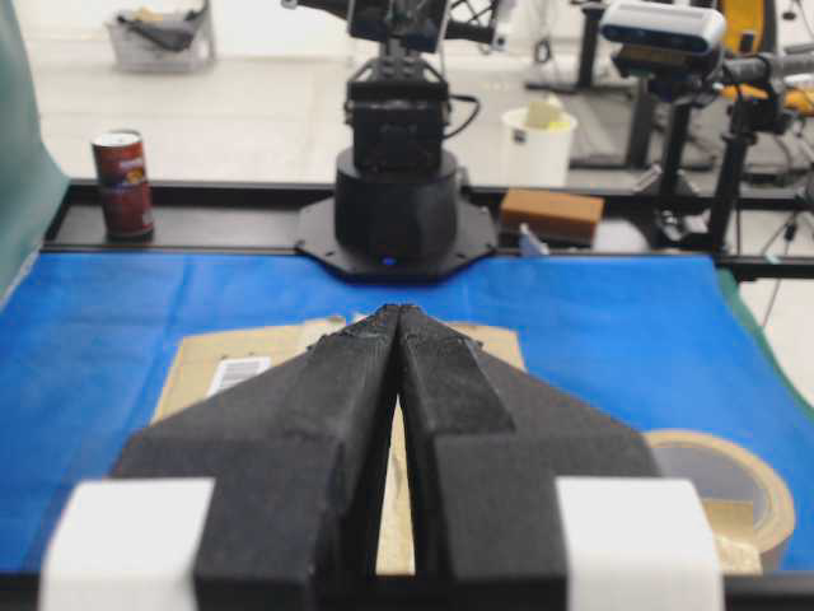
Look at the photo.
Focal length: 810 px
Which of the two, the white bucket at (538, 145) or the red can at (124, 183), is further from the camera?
The white bucket, by depth.

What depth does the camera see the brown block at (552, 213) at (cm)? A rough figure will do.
The brown block at (552, 213) sits about 84 centimeters away.

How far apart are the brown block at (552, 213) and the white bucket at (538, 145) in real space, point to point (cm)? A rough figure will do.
That's roughly 175 centimeters.

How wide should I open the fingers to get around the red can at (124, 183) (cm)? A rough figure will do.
The red can at (124, 183): about 5 centimeters.

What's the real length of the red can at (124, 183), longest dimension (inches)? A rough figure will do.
I'd guess 4 inches.

